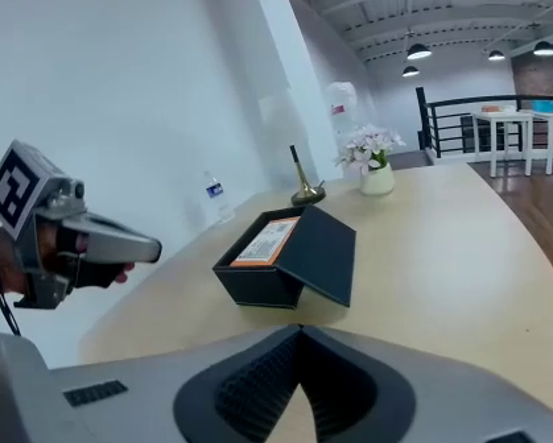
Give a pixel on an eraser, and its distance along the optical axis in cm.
I'd need a view that shows the eraser, and this one doesn't.
Could you tell me how far apart the spot at pixel (285,185) and the spot at pixel (201,299) really are? Give it in cm. Tell me briefly.
I'd say 105.8 centimetres.
How far does the black railing lie from the point of view of this shot? Give it in cm. Tell me briefly.
277.2 centimetres.
